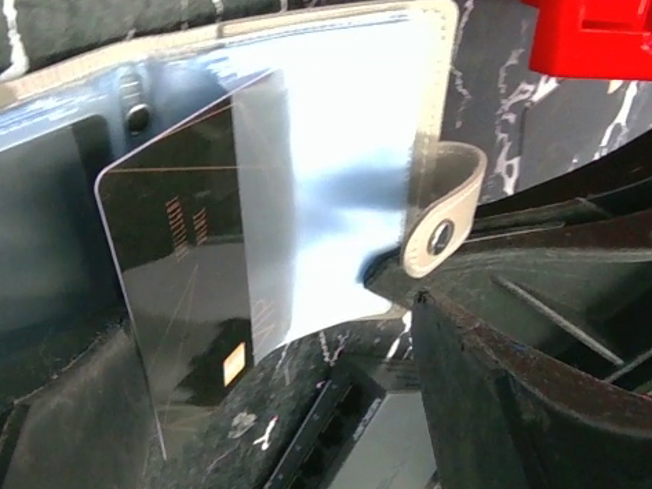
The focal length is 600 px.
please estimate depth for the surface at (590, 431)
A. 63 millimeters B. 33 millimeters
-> A. 63 millimeters
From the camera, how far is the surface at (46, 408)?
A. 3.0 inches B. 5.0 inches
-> A. 3.0 inches
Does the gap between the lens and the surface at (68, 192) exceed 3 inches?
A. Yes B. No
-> A. Yes
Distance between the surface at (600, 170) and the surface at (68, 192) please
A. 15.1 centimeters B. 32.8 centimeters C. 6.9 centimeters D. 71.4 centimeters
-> A. 15.1 centimeters
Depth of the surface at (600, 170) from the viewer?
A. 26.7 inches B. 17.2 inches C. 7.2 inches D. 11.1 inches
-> C. 7.2 inches
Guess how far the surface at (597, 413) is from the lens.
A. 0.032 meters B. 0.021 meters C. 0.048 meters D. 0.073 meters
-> D. 0.073 meters
